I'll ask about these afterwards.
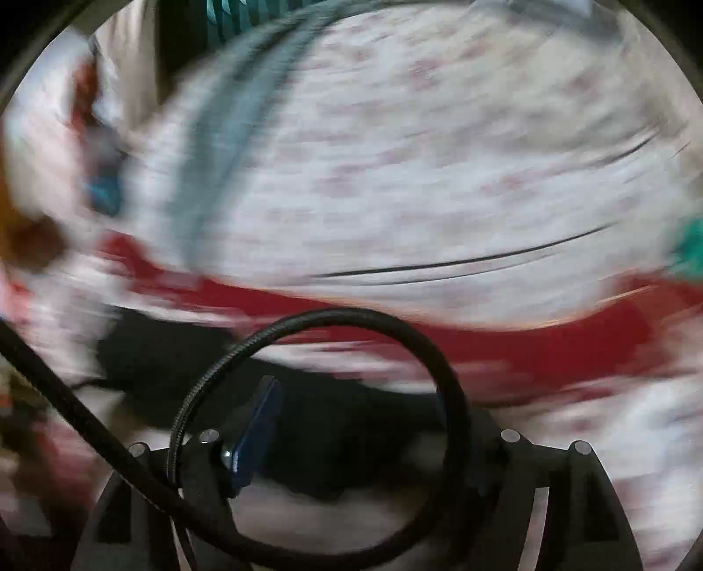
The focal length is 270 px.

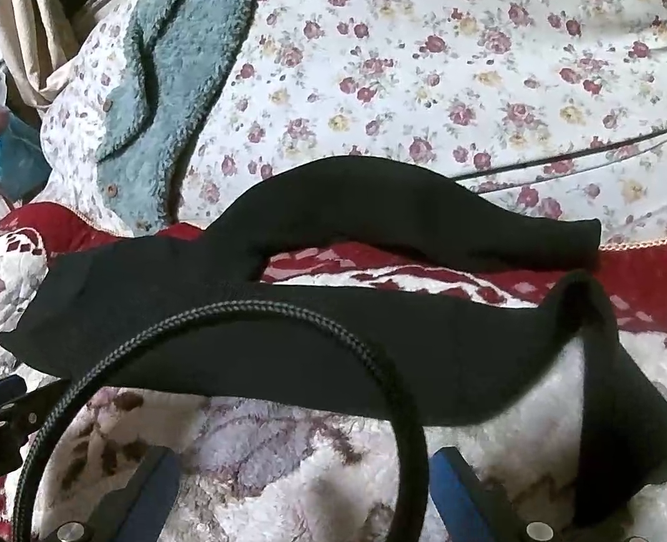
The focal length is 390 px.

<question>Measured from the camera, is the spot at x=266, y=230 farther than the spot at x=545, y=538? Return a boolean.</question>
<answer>True</answer>
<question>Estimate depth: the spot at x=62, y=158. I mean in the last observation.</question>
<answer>Approximately 0.622 m.</answer>
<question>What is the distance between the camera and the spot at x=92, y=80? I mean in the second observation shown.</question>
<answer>Approximately 0.537 m.</answer>
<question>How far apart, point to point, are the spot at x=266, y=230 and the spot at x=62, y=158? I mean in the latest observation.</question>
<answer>Approximately 0.547 m.</answer>
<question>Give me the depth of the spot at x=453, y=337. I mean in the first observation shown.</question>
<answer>Approximately 0.313 m.</answer>
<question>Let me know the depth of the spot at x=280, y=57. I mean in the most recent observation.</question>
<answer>Approximately 0.463 m.</answer>
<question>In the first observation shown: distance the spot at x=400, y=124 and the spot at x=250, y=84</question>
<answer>Approximately 0.277 m.</answer>
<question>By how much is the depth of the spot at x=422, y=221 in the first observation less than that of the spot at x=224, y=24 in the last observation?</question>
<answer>0.099 m.</answer>
